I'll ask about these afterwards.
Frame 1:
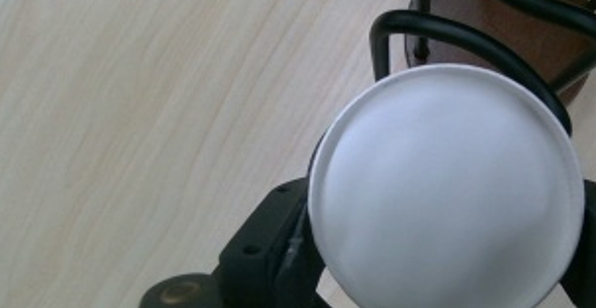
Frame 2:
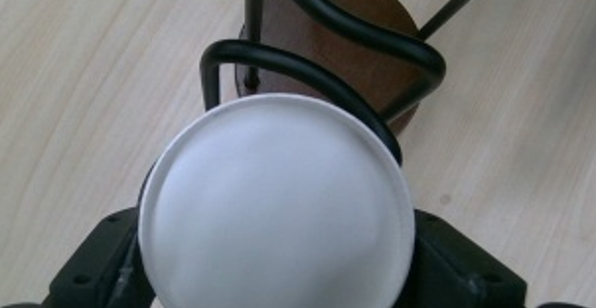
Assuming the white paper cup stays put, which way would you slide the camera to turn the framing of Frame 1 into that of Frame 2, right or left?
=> right
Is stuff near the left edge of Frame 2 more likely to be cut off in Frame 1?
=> no
